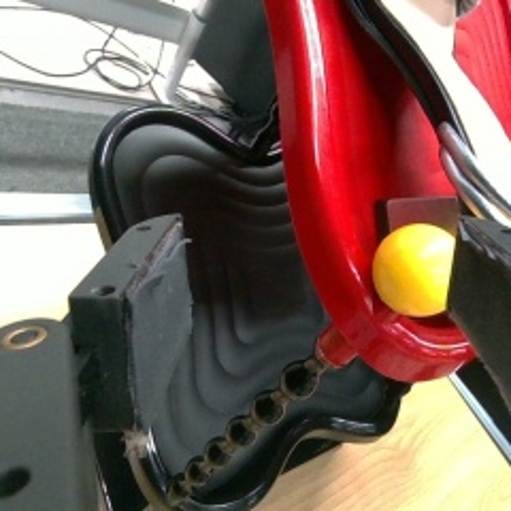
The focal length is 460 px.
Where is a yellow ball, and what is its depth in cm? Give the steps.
Location: (416, 252)
Edges: (405, 313), (417, 224)
Span in the image = √((417 − 405)² + (313 − 224)²) = 90 px
Physical span ≈ 3.0 cm
Depth = focal length × physical span ÷ span in the image = 460 × 3.0 ÷ 90 = 15.3 cm
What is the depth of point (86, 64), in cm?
184.1
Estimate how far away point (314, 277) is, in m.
0.171
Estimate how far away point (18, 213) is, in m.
1.220
